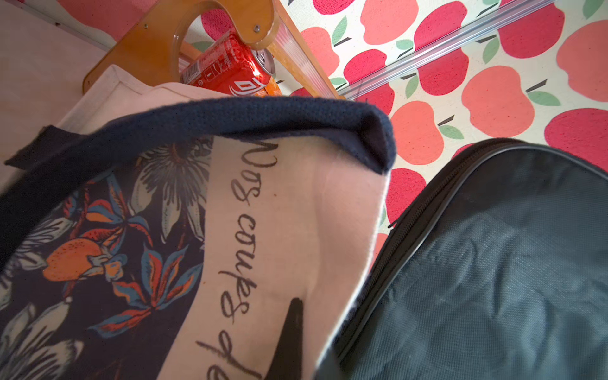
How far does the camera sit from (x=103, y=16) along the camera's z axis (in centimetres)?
33.9

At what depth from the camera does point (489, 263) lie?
0.459ft

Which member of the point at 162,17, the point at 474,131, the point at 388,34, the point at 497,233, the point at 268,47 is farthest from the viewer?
the point at 474,131

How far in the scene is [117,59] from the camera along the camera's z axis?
0.273 metres

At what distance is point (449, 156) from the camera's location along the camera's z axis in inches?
24.09

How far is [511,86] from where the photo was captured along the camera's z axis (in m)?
0.563

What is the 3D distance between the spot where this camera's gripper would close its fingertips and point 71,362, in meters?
0.163

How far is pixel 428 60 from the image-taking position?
641 millimetres

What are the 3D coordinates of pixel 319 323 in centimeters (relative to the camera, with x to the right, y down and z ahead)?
(0.6, 4.4, 7.3)

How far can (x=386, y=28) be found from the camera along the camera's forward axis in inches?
21.10

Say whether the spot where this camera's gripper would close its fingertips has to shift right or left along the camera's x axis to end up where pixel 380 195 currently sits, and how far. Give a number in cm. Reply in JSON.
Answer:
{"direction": "right", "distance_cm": 3.2}

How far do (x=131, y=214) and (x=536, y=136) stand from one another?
2.717ft

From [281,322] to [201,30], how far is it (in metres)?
0.495

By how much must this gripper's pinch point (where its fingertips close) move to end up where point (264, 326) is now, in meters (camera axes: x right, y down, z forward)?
(-0.016, 0.007, -0.002)

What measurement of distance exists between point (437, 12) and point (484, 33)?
0.589 feet

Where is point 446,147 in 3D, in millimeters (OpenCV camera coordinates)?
(424, -106, 616)

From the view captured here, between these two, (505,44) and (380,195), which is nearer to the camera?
(380,195)

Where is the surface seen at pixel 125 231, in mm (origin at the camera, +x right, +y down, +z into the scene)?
(-127, 30, 155)

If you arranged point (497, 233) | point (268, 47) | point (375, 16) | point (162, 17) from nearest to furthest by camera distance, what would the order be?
point (497, 233) < point (268, 47) < point (162, 17) < point (375, 16)

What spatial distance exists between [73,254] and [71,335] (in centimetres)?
5.1

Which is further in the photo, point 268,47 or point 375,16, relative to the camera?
point 375,16

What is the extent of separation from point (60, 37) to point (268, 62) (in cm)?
31.9

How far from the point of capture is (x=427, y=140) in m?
0.637

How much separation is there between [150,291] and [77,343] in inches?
2.20

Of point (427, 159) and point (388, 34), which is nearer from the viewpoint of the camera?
point (388, 34)

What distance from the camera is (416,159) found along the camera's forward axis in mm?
646

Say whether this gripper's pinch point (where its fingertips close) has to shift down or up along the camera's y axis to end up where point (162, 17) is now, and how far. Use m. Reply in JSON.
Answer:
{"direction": "up", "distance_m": 0.228}
